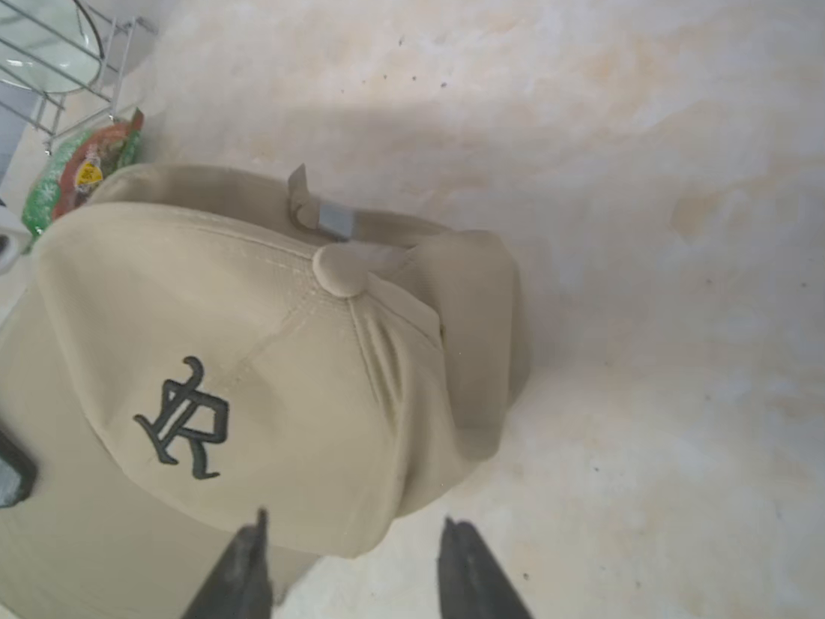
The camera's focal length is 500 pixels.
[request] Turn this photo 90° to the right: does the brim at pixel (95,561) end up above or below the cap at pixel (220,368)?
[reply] above
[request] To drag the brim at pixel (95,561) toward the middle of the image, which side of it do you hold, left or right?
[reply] right
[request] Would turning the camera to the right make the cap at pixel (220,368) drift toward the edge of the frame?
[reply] yes
